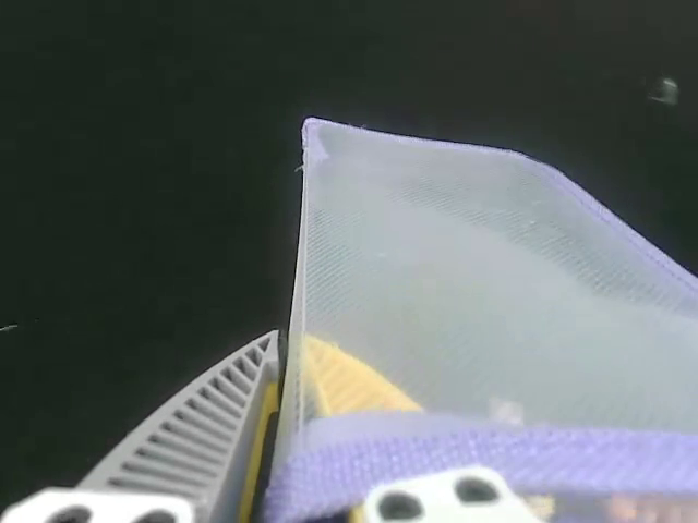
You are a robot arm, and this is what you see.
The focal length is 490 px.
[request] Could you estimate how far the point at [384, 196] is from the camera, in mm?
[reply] The depth is 236 millimeters.
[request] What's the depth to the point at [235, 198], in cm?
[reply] Somewhere near 25.1 centimeters.
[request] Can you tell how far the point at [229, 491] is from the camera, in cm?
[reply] Maybe 8.7 centimeters.
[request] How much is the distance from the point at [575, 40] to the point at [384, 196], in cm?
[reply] I'd say 19.6 centimeters.
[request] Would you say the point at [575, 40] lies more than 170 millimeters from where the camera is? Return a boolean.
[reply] True
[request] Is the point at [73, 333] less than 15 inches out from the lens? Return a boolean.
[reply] True
